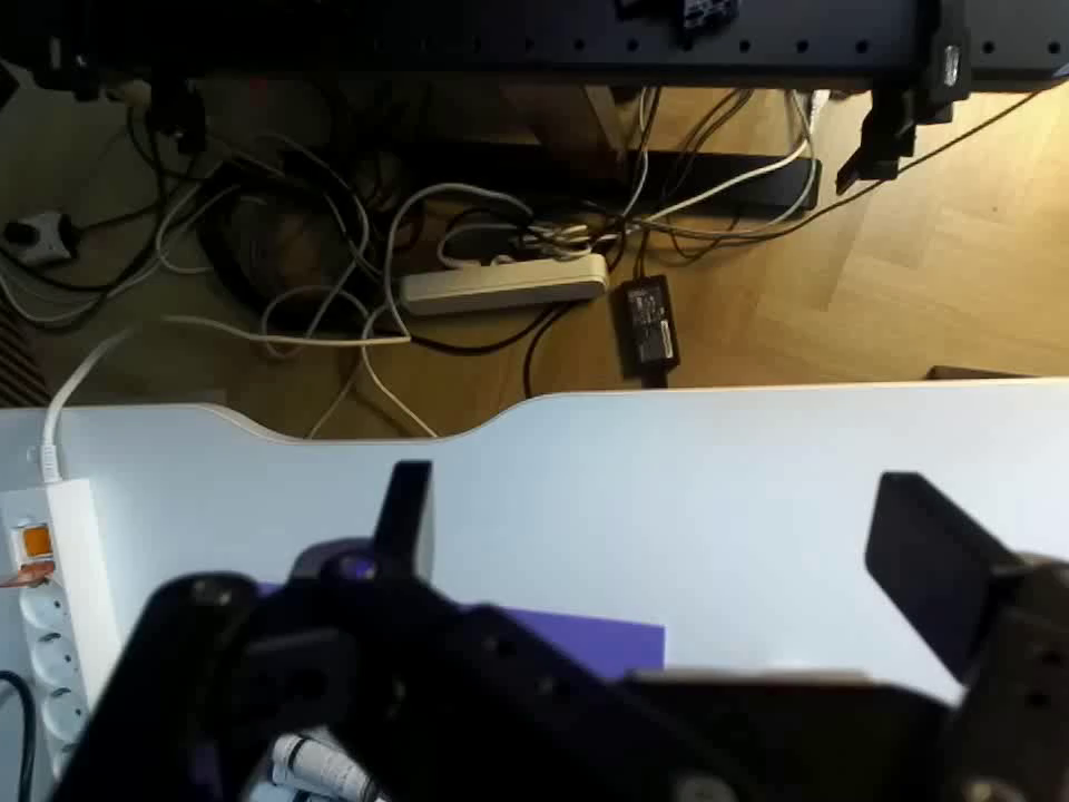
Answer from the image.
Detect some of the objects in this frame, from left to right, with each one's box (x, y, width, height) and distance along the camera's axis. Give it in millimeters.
1. white power strip: [0, 480, 120, 296], 598 mm
2. white power plug: [3, 211, 77, 56], 1596 mm
3. white cable: [40, 315, 393, 167], 606 mm
4. white power strip: [400, 254, 208, 61], 1342 mm
5. purple sheet: [504, 608, 161, 71], 543 mm
6. black power adapter: [612, 275, 68, 113], 1341 mm
7. black cable: [658, 89, 96, 176], 1324 mm

